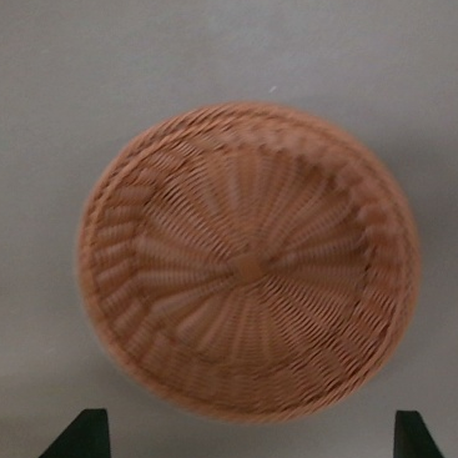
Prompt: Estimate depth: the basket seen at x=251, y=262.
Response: The basket seen at x=251, y=262 sits about 45.6cm away.

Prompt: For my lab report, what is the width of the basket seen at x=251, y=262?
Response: Something like 28.7cm.

